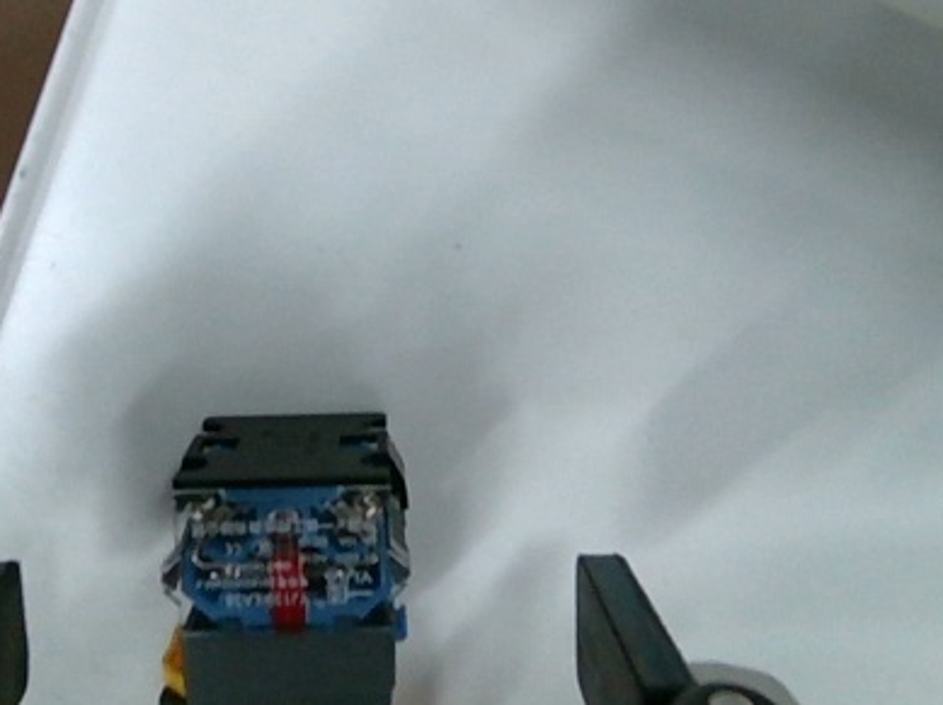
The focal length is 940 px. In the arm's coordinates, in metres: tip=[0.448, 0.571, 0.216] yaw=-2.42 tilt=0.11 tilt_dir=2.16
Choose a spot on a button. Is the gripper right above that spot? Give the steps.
Button: at (287, 580)
Going straight down, the gripper lands at: (300, 572)
Error right in the picture ≈ -0.001 m
Error up in the picture ≈ 0.014 m
Picture right, in the arm's axes = (cos(yaw), sin(yaw)) = (cos(-2.42), sin(-2.42)) = (-0.751, -0.661)
Picture up, in the arm's axes = (-sin(yaw), cos(yaw)) = (0.661, -0.751)
Move = error right * picture right + error up * picture up = -0.001 * (-0.751, -0.661) + 0.014 * (0.661, -0.751) = (0.010, -0.010) m
Target = tip + move = (0.448, 0.571) + (0.010, -0.010) = (0.458, 0.561) m
Distance to move = sqrt(0.010^2 + (-0.010)^2) = 0.014 m
Lined up (within 0.02 m)? 0.014 < 0.02, so yes
